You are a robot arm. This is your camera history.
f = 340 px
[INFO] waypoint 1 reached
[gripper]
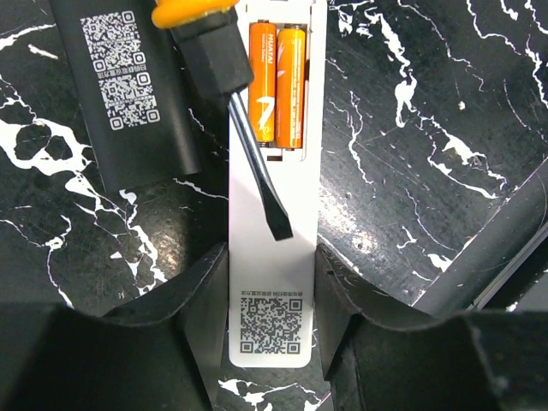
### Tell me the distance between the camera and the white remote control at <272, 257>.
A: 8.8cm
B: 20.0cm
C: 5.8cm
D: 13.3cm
D

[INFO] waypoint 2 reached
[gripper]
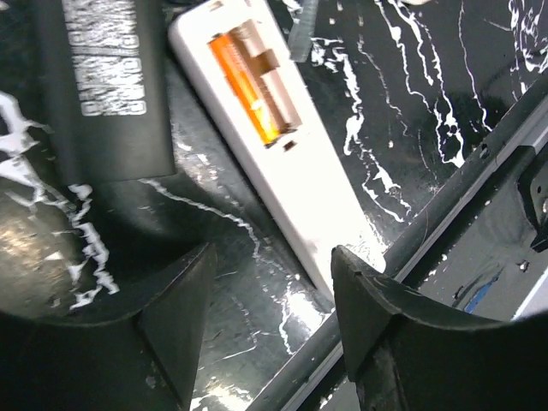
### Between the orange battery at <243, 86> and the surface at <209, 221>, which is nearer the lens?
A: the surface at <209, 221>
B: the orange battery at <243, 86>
B

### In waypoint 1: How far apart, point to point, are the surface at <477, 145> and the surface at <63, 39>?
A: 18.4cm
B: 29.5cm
A

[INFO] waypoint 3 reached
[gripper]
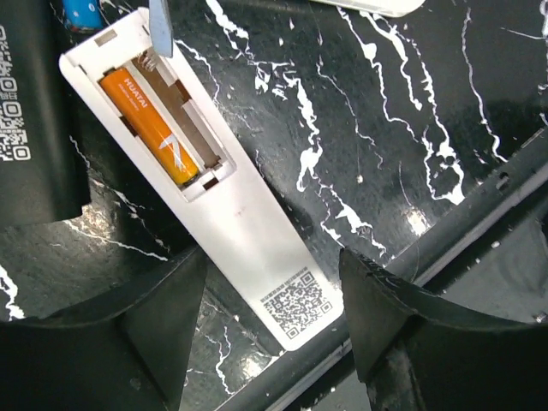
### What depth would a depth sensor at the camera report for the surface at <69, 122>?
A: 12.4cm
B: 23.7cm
A

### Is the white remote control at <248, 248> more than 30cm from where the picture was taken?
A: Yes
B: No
B

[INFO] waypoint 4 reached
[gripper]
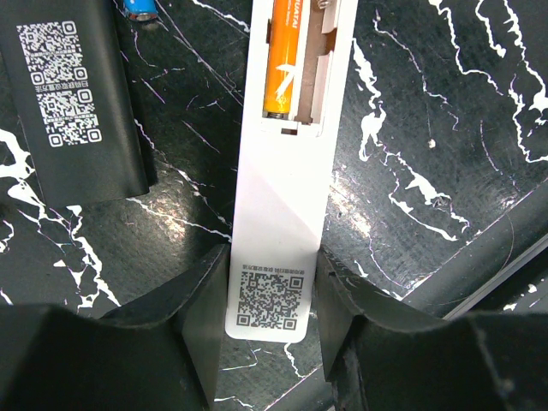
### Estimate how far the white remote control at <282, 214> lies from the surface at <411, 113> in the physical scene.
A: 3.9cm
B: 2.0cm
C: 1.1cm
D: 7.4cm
D

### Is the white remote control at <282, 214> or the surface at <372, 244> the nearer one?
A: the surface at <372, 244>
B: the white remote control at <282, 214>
B

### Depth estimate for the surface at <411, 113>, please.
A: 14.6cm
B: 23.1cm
A

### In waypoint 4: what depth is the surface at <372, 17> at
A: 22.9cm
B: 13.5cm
B

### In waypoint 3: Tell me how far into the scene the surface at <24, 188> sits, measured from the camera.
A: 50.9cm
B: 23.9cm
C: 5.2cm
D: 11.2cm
D

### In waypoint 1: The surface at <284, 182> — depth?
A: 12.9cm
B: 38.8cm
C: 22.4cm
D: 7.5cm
A

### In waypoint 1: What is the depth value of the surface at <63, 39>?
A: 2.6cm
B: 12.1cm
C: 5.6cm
B

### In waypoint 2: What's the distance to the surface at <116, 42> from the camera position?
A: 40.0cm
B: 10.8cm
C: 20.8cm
B

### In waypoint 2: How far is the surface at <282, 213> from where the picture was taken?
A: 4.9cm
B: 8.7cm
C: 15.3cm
C

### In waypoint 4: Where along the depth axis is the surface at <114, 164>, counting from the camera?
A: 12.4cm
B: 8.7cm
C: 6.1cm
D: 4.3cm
A

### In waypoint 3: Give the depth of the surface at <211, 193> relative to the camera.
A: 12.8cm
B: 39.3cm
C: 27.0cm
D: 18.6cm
A

